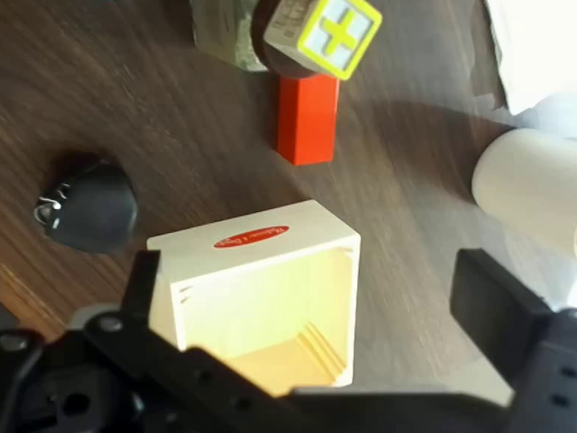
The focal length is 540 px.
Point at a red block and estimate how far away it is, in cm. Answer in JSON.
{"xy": [306, 124], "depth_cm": 34.9}
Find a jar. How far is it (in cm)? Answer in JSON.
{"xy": [221, 20], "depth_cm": 27.9}
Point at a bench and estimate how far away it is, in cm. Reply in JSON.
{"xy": [176, 113], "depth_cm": 35.0}
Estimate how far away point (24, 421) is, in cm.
9.7
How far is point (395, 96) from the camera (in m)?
0.404
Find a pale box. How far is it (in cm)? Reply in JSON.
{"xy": [303, 227], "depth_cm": 37.7}
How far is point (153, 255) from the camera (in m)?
0.152
